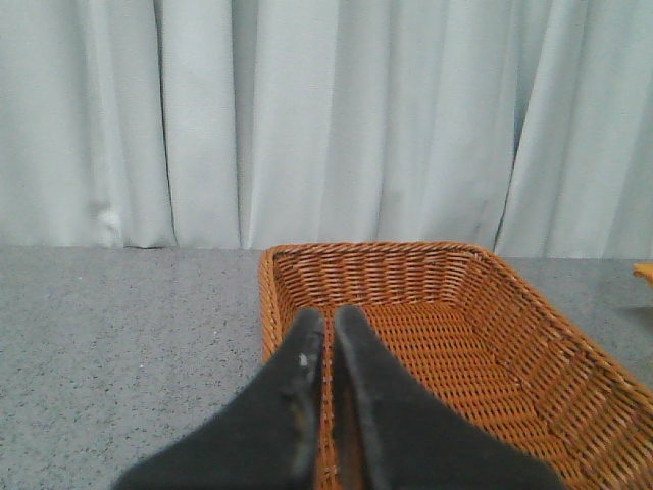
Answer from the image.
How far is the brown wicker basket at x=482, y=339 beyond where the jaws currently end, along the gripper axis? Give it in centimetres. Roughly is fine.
30 cm
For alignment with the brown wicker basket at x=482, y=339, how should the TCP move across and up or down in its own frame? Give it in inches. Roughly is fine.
Right 6 in and down 8 in
